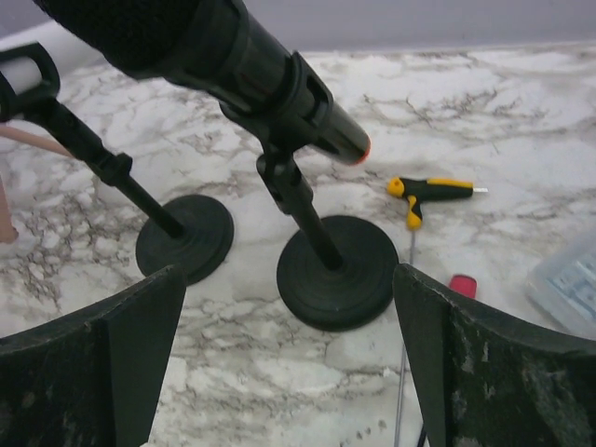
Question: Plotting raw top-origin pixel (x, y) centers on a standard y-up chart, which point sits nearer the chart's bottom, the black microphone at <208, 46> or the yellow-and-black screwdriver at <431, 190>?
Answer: the black microphone

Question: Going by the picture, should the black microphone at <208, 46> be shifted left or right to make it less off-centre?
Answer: right

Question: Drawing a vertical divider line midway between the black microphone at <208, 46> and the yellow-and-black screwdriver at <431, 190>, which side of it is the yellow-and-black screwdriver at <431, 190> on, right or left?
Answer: right

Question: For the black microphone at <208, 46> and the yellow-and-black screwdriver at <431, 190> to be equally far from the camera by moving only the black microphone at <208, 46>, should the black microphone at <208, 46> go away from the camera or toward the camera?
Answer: away from the camera

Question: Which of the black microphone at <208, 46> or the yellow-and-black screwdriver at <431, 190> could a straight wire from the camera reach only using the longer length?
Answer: the yellow-and-black screwdriver

